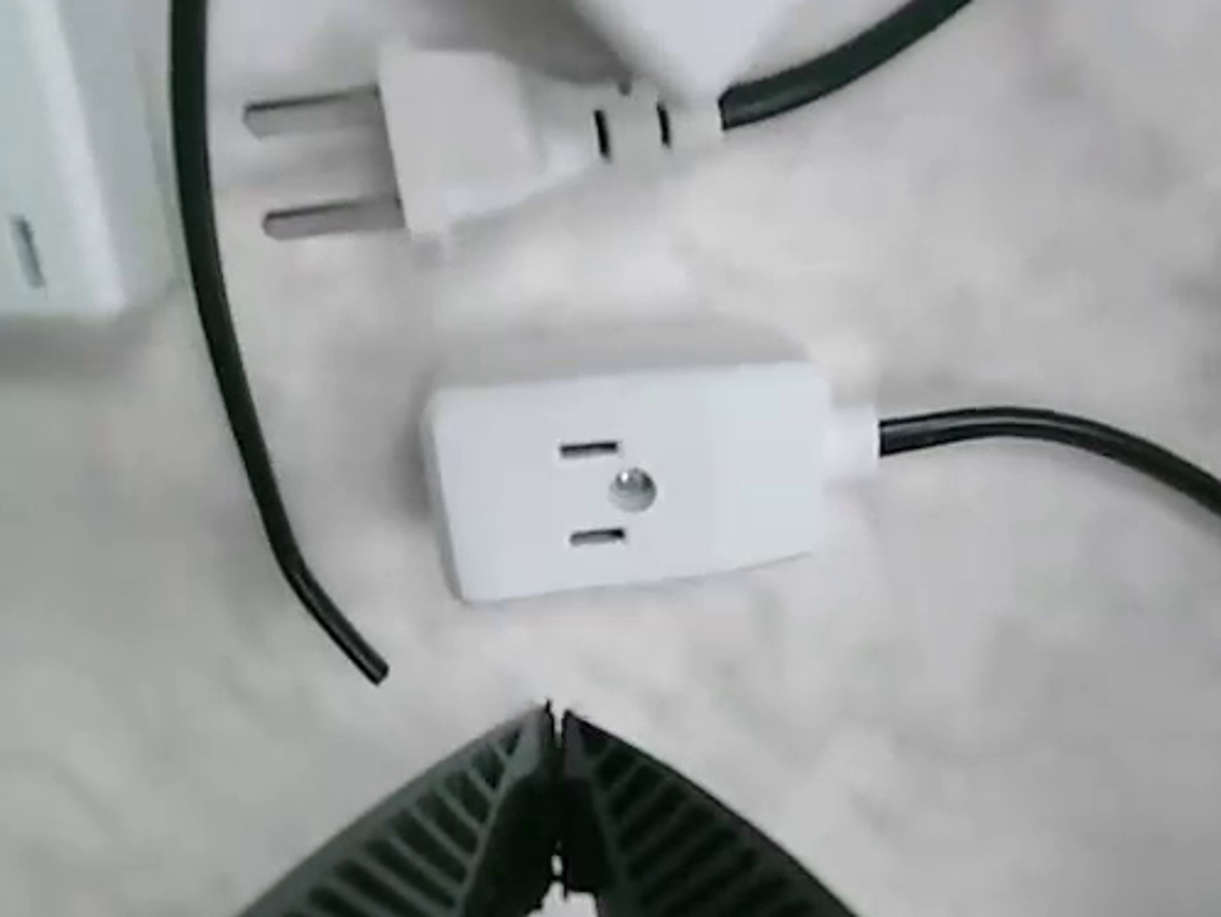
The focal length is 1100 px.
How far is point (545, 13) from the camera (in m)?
0.13
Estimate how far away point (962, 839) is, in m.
0.19
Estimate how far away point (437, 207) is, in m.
0.12
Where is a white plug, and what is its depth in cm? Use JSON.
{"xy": [636, 469], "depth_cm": 13.5}
